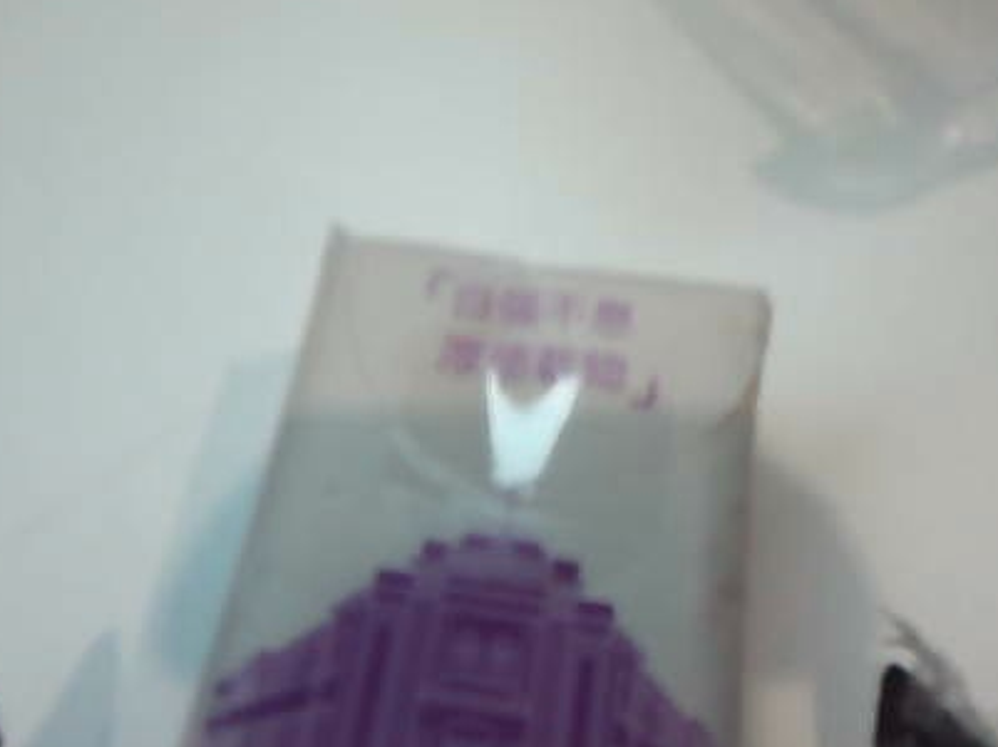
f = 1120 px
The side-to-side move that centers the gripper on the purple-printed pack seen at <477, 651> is 0.004m to the right.
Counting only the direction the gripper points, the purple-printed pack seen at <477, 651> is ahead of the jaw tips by 0.007m.
